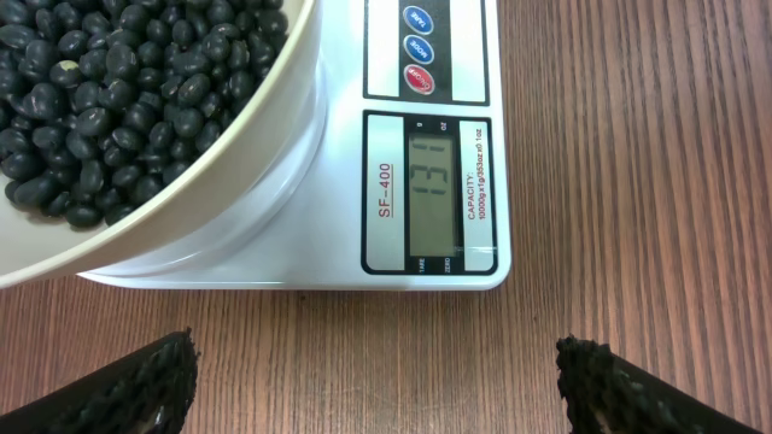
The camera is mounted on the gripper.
The sideways and vertical offset from the gripper's axis to the display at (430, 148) is 1.9 cm right and 2.6 cm up.
The estimated depth of the scale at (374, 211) from the camera is 15.6 cm.
To point right at the scale, I need to shift 0.4 cm left and 0.6 cm up.
The left/right gap between the gripper fingers and the white bowl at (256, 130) measures 2.6 cm left.
